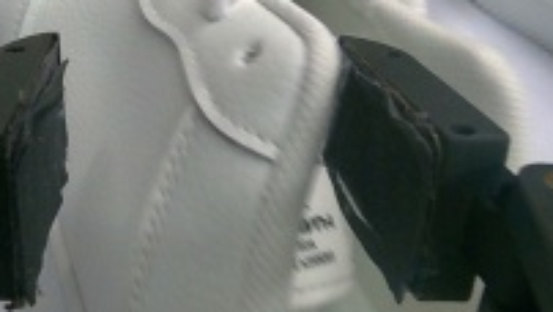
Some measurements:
By how much does the camera's distance to the point at (160, 102) exceed its distance to the point at (264, 212)?

Something like 2.4 centimetres.

the camera and the point at (12, 258) more than 5.1 centimetres apart? Return a boolean.

true

Could you estimate how far the point at (26, 61) is from the camera?

The camera is 8.9 centimetres from the point at (26, 61).

Is distance camera to the point at (56, 143) smaller than 6.1 centimetres? Return a boolean.

false

